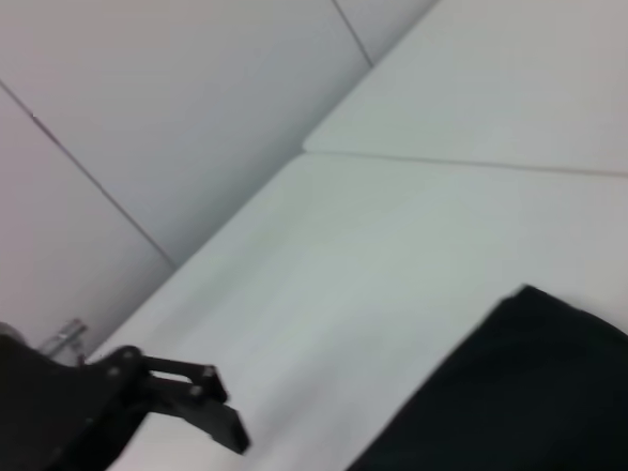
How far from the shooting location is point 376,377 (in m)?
0.458

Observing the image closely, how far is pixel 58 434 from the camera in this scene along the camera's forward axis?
29.7 cm

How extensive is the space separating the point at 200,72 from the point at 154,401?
1.846 ft

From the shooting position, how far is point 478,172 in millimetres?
573

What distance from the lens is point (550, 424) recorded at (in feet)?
1.118

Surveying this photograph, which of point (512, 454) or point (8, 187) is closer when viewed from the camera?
point (512, 454)

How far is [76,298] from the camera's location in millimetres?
812

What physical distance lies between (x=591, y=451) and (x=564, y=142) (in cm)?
29.0

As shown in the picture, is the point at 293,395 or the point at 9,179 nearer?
the point at 293,395

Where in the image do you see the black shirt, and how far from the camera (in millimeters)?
(521, 409), 357 millimeters

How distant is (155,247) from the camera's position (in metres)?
0.845

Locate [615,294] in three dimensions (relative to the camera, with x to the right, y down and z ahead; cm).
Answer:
(18.2, 3.6, 39.4)

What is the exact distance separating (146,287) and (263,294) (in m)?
0.277

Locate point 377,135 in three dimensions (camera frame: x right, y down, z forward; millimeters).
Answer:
(73, -115, 746)

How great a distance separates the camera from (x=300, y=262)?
63.5 centimetres

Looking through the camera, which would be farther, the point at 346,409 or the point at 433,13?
the point at 433,13

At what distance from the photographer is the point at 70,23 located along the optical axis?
0.734 metres

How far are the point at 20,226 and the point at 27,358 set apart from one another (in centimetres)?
46.8
